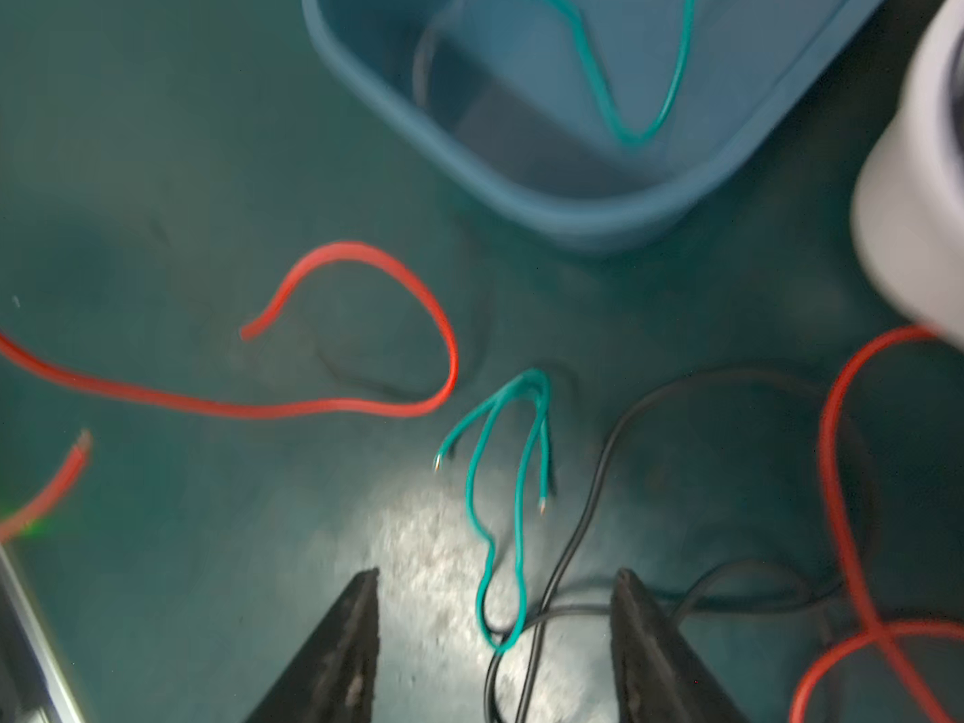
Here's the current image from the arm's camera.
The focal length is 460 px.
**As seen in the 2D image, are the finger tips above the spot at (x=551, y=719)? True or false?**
True

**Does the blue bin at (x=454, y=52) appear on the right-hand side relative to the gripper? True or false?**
False

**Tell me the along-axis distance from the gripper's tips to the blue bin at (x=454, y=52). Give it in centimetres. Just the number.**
17.4

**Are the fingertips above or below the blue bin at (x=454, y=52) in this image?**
Below

